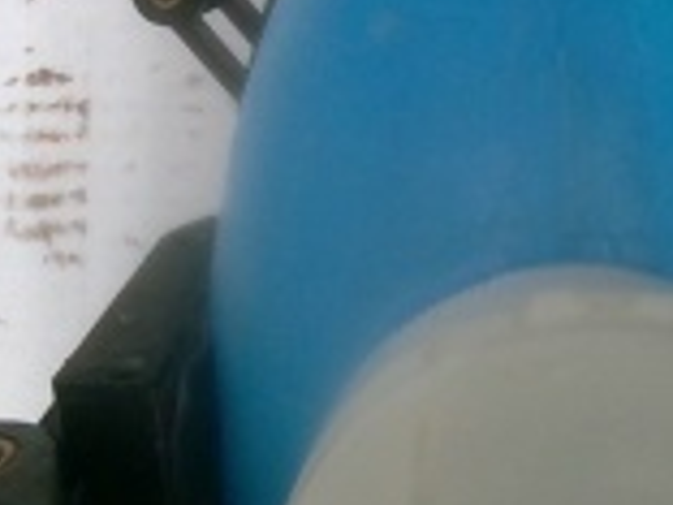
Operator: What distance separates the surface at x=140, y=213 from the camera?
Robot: I'd estimate 353 mm.
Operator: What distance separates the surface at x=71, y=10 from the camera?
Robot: I'd estimate 348 mm.
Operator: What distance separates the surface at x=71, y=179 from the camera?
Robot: I'd estimate 354 mm.
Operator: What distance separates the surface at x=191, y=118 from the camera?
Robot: I'd estimate 347 mm.
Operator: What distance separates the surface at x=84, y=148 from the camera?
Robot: I'd estimate 353 mm.
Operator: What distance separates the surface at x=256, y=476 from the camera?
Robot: I'd estimate 69 mm.
